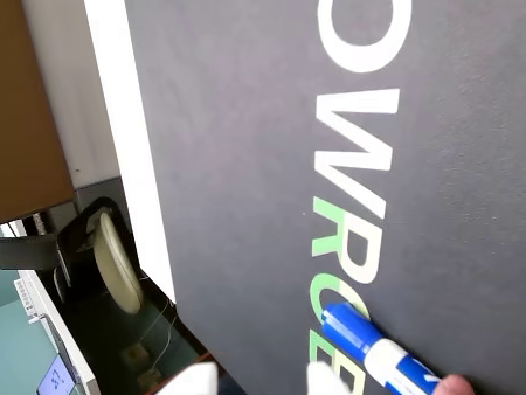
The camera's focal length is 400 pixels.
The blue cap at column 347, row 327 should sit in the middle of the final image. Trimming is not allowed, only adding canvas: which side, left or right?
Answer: right
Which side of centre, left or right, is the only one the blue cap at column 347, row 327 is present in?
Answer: right
